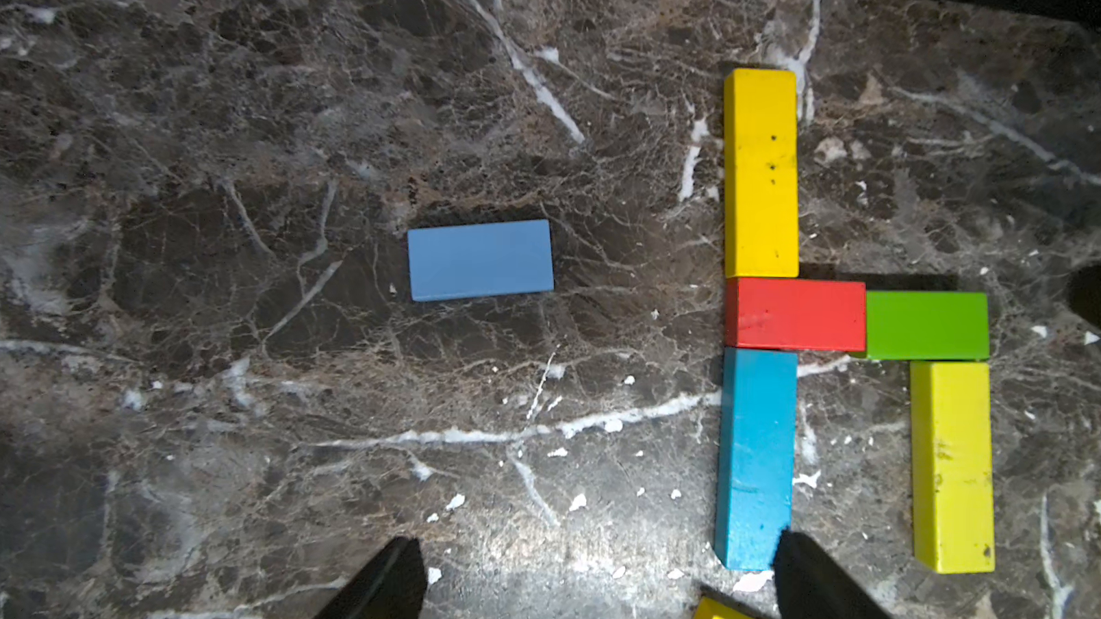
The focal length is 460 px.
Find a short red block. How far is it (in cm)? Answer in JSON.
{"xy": [783, 315], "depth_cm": 20.6}
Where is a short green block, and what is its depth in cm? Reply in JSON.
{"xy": [920, 324], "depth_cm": 21.1}
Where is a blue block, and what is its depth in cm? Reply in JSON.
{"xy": [496, 258], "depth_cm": 19.8}
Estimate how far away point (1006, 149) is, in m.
0.234
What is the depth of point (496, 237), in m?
0.199
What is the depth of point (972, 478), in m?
0.209
